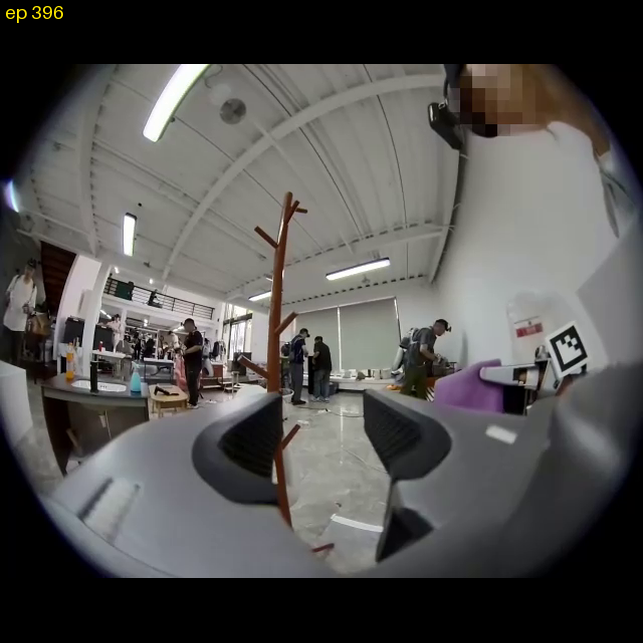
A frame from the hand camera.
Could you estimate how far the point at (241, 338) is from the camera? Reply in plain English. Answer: Relative to the camera, the point at (241, 338) sits at a depth of 15ft.
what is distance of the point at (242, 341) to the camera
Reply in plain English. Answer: In this image, the depth of the point at (242, 341) is roughly 15ft.
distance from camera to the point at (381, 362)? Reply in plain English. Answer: Seen from the camera, the point at (381, 362) lies at a depth of 12ft.
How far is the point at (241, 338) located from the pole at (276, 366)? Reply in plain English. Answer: The vector from the point at (241, 338) to the pole at (276, 366) has a length of 16ft.
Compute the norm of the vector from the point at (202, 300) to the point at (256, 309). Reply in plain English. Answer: Measured point to point, the point at (202, 300) and the point at (256, 309) are 7ft apart.
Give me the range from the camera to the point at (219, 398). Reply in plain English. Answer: The picture puts the point at (219, 398) at a depth of 9ft.
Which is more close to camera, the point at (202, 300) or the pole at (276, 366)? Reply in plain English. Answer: Between the point at (202, 300) and the pole at (276, 366), the one closer to the camera is the pole at (276, 366).
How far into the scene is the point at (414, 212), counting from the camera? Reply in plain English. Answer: The distance between the lens and the point at (414, 212) is 5ft.
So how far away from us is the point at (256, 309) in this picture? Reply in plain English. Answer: The point at (256, 309) is at a depth of 15ft.
